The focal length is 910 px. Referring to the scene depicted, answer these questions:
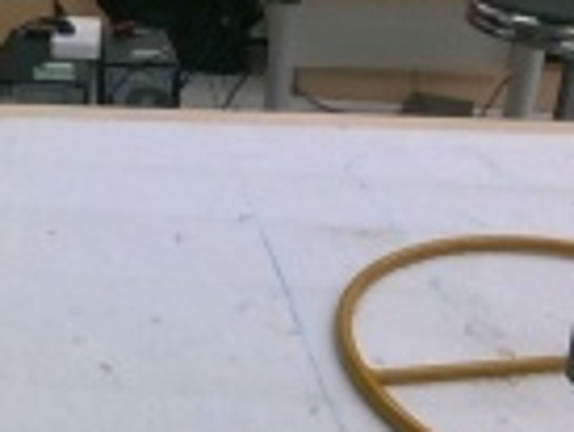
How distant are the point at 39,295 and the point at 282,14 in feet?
5.52

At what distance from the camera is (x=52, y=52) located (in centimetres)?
167.2

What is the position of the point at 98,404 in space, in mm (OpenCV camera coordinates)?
(-52, 52, 247)

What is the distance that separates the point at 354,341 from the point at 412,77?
90.97 inches

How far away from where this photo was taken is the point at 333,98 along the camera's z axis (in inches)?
100.22

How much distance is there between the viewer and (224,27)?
2.64m

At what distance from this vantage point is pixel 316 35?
248.5 centimetres

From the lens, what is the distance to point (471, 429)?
26.0cm

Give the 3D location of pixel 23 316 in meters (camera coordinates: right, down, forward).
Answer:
(-0.086, 0.033, 0.285)

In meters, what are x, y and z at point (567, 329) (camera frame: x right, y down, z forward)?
(0.092, 0.038, 0.322)

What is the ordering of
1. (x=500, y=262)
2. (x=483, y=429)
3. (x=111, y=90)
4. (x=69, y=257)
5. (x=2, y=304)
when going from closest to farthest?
(x=483, y=429) < (x=2, y=304) < (x=69, y=257) < (x=500, y=262) < (x=111, y=90)

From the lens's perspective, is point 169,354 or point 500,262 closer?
point 169,354

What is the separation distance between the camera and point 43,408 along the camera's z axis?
0.795 ft

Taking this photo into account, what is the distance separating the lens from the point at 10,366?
25.8cm

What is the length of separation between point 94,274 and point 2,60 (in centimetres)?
145.9

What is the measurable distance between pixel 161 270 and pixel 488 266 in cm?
12.5

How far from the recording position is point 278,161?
1.463 ft

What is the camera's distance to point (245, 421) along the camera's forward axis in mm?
250

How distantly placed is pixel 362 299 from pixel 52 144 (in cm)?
19.1

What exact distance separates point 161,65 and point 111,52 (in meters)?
0.10

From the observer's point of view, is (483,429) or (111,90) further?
(111,90)

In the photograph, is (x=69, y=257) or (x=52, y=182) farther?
(x=52, y=182)

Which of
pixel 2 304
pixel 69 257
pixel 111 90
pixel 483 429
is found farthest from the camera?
pixel 111 90
